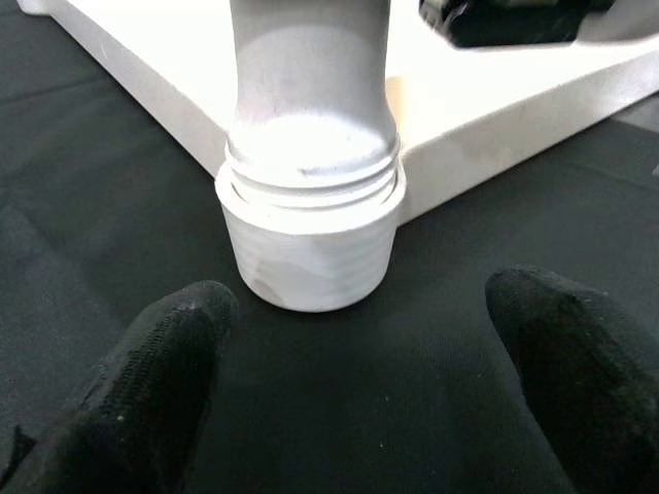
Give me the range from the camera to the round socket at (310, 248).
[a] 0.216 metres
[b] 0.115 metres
b
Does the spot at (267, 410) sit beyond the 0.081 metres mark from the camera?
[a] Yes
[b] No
a
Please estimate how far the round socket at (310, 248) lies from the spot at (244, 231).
0.020 metres
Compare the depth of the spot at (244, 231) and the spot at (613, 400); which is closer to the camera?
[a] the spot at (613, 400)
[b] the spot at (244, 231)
a
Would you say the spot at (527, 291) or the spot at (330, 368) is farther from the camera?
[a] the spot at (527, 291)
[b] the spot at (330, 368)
b
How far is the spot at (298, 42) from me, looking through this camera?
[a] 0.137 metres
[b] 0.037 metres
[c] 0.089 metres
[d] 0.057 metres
c
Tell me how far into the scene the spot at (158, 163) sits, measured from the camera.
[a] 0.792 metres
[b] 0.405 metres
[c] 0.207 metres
c
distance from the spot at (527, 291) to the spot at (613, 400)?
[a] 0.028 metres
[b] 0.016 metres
a
